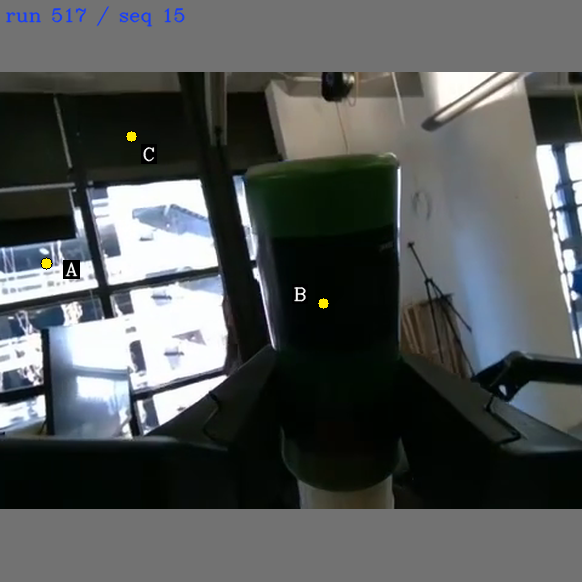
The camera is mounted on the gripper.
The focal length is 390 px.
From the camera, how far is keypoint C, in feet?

10

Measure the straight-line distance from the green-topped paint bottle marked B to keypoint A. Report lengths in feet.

11

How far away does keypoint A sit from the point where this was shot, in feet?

9

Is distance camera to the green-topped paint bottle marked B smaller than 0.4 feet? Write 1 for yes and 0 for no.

1

